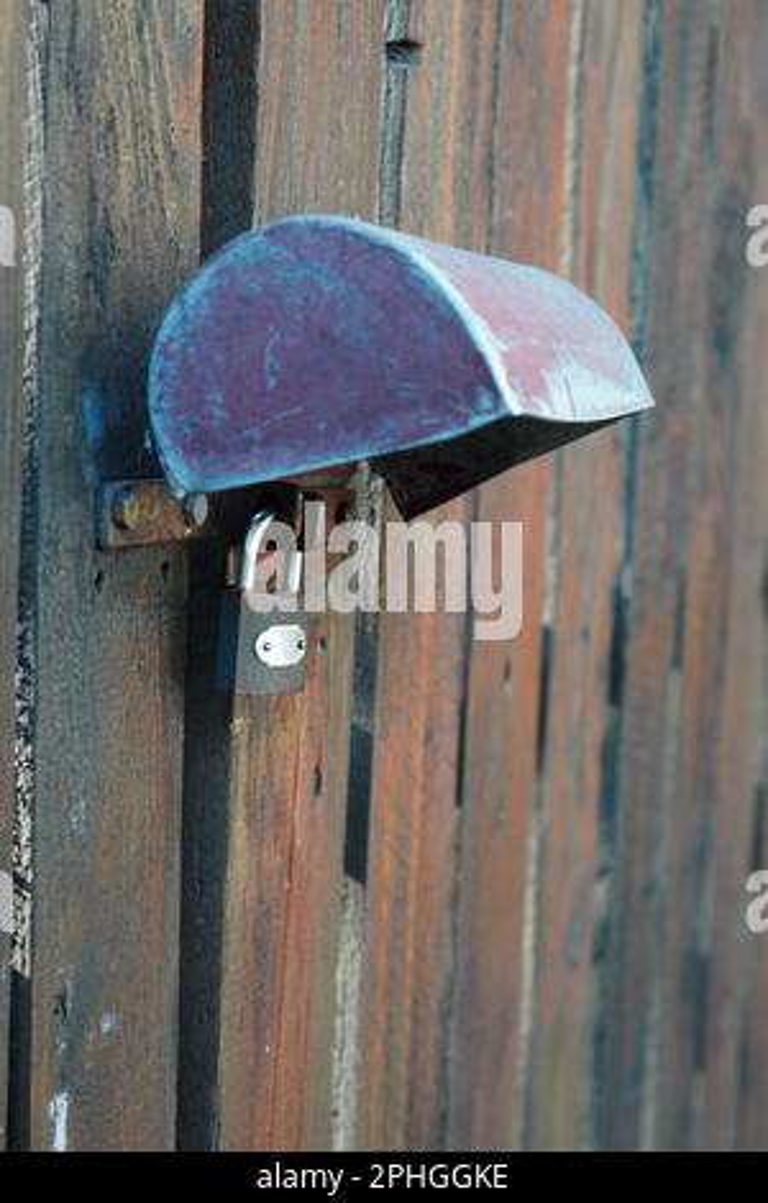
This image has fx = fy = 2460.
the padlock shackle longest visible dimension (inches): 1.4
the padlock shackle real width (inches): 1.0
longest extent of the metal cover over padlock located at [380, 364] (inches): 7.3
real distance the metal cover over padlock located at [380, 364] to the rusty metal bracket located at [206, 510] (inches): 5.4
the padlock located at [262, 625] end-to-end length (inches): 3.1
